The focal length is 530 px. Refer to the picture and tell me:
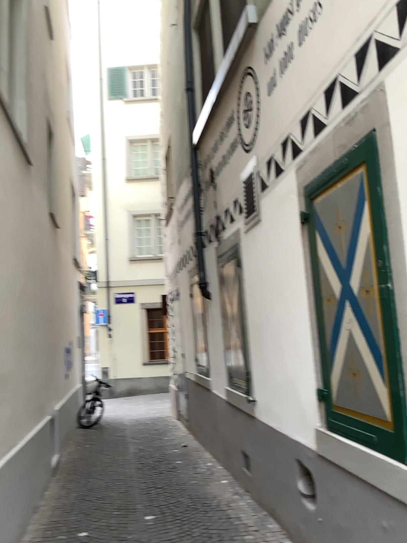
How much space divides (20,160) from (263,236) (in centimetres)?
246

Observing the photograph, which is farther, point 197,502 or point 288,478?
point 197,502

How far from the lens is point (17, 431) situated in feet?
14.5

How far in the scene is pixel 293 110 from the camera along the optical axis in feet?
11.4

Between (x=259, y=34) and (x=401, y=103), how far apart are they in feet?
7.58

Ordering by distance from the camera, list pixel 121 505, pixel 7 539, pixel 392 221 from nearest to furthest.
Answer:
pixel 392 221
pixel 7 539
pixel 121 505

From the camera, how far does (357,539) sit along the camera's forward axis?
2758 mm

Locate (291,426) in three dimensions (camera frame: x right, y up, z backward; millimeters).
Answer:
(640, -1129, -3818)

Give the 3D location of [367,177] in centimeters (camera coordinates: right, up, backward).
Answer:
(77, 44, -249)

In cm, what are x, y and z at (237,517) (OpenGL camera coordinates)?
(28, -209, -442)

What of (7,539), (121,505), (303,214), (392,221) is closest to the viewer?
(392,221)

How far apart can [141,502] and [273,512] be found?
137 cm

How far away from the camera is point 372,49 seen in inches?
93.8

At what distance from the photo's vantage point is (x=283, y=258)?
387cm

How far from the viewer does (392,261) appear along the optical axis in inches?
90.9

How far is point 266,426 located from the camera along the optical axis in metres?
4.46

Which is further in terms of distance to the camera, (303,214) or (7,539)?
(7,539)

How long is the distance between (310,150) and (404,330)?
138 centimetres

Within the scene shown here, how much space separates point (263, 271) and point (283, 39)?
5.63 feet

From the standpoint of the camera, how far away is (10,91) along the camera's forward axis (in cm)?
463

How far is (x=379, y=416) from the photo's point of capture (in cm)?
250

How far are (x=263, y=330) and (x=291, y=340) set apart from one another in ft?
2.12
